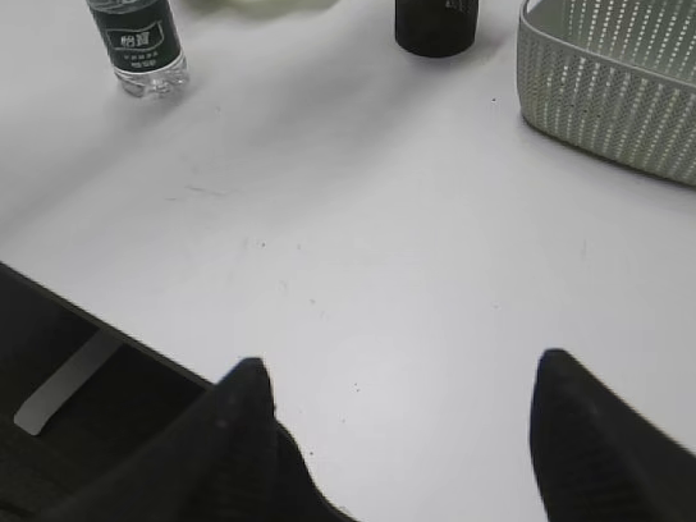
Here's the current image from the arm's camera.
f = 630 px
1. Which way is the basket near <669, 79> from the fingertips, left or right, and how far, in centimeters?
17.8 to the right
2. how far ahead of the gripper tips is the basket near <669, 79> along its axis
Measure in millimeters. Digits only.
321
